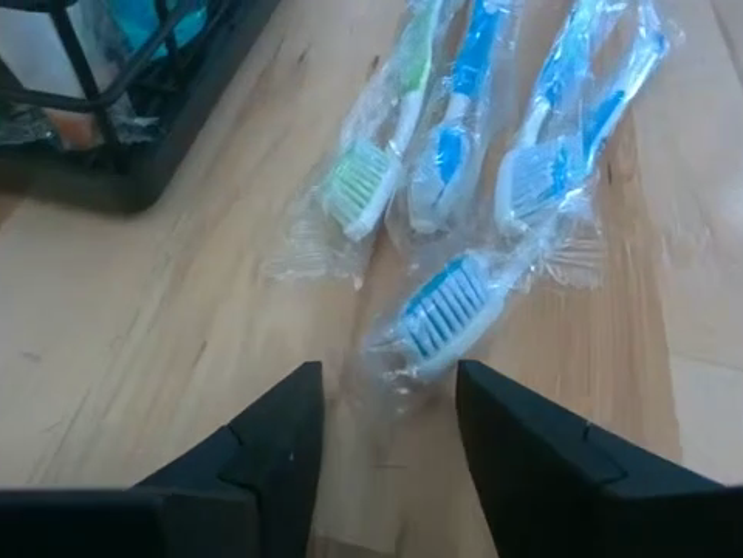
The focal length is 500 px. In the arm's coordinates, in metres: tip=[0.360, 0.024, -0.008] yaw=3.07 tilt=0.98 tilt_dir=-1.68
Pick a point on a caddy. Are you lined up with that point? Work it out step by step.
Caddy: pixel (53, 117)
Where the gripper would land if it went straight down: (391, 382)
Error right in the image ≈ -0.080 m
Error up in the image ≈ 0.050 m
Image right, in the arm's axes = (cos(yaw), sin(yaw)) = (cos(3.07), sin(3.07)) = (-0.997, 0.072)
Image up, in the arm's axes = (-sin(yaw), cos(yaw)) = (-0.072, -0.997)
Move = error right * image right + error up * image up = -0.080 * (-0.997, 0.072) + 0.050 * (-0.072, -0.997) = (0.076, -0.056) m
New position = tip + move = (0.360, 0.024) + (0.076, -0.056) = (0.436, -0.032) m
Distance to move = sqrt(0.076^2 + (-0.056)^2) = 0.094 m
Lined up (within 0.02 m)? 0.094 >= 0.02, so no
